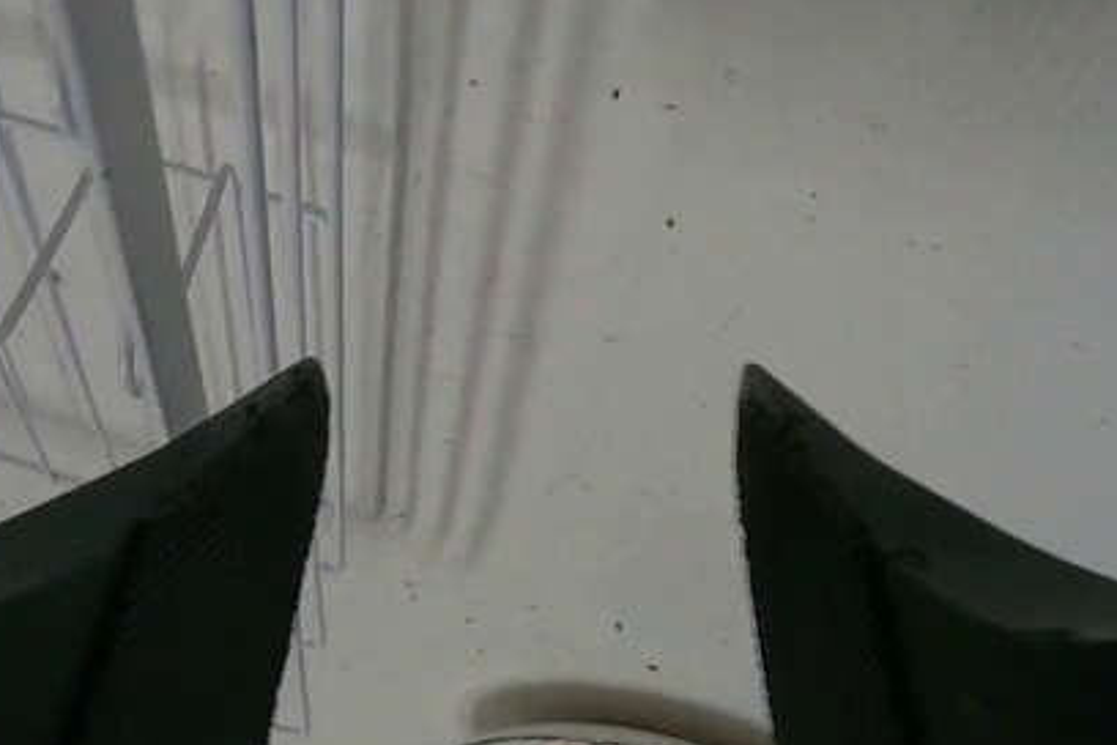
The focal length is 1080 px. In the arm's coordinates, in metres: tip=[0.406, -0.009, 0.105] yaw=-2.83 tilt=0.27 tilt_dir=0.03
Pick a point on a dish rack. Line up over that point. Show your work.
Dish rack: at (67, 239)
Where the gripper would land: (671, 19)
Error right in the image ≈ -0.177 m
Error up in the image ≈ -0.106 m
Image right, in the arm's axes = (cos(yaw), sin(yaw)) = (cos(-2.83), sin(-2.83)) = (-0.952, -0.307)
Image up, in the arm's axes = (-sin(yaw), cos(yaw)) = (0.307, -0.952)
Move = error right × image right + error up × image up = -0.177 × (-0.952, -0.307) + (-0.106) × (0.307, -0.952) = (0.136, 0.155) m
New position = tip + move = (0.406, -0.009) + (0.136, 0.155) = (0.542, 0.146) m
Length of the move = √(0.136² + 0.155²) = 0.206 m
Lined up before moving (within 0.02 m)? 0.206 ≥ 0.02, so no
